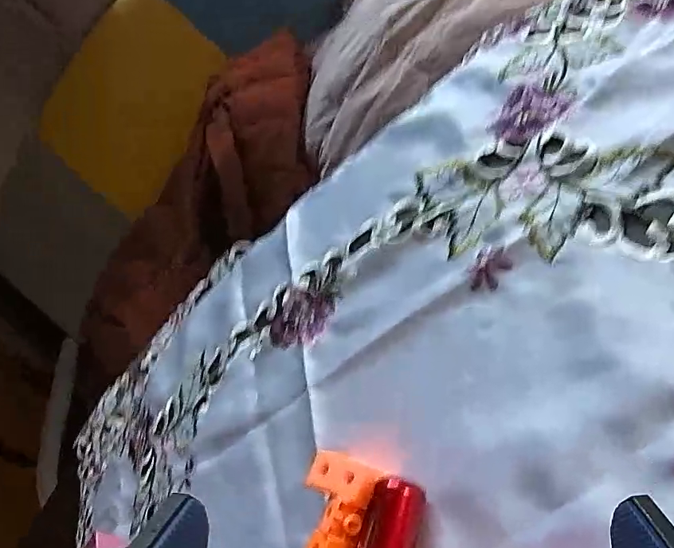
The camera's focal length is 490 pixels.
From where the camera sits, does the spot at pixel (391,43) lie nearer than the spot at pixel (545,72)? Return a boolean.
false

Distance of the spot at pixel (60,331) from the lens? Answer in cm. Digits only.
117.3

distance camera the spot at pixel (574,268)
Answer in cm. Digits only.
21.5

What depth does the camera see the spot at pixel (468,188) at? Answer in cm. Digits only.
29.8

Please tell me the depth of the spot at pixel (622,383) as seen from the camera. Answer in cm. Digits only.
16.7

